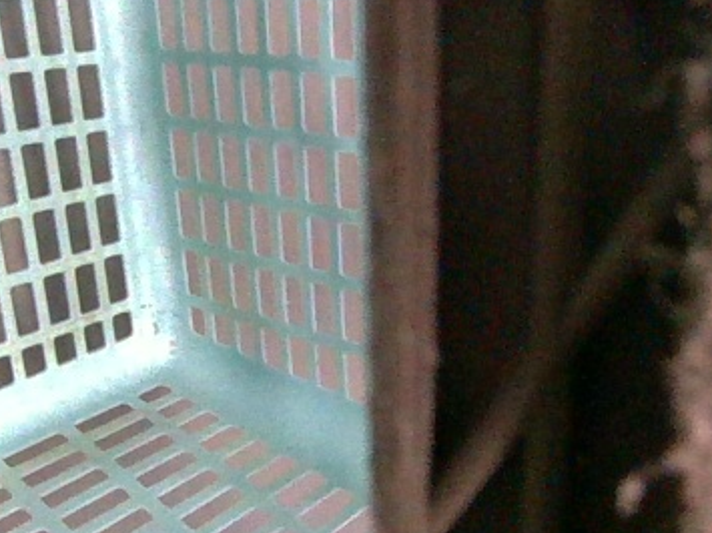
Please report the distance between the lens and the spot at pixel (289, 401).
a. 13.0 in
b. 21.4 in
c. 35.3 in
a
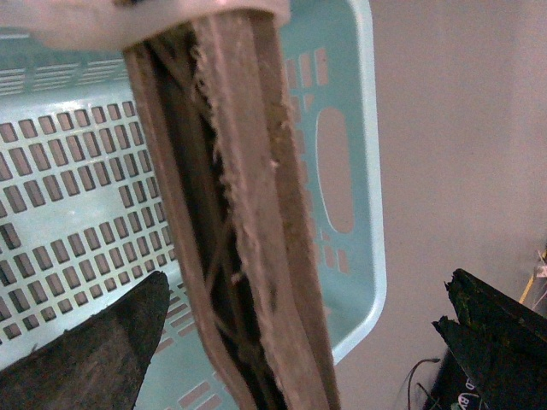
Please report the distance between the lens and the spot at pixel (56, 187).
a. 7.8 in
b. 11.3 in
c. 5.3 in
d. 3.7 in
b
